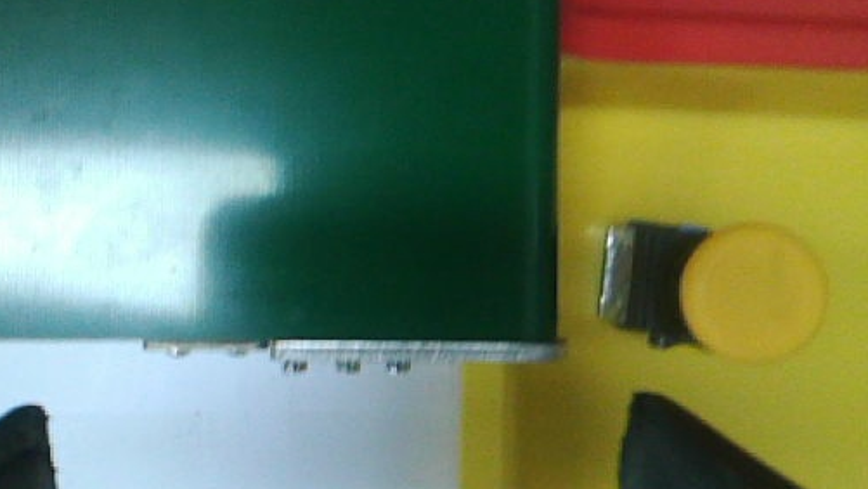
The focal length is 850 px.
If the yellow tray at (716,148) were pushed sideways toward the image's middle, would it go right or left?

left

If you cut the picture in two and binned the half with the yellow button at (751,283), which half, right or left, did you bin?

right

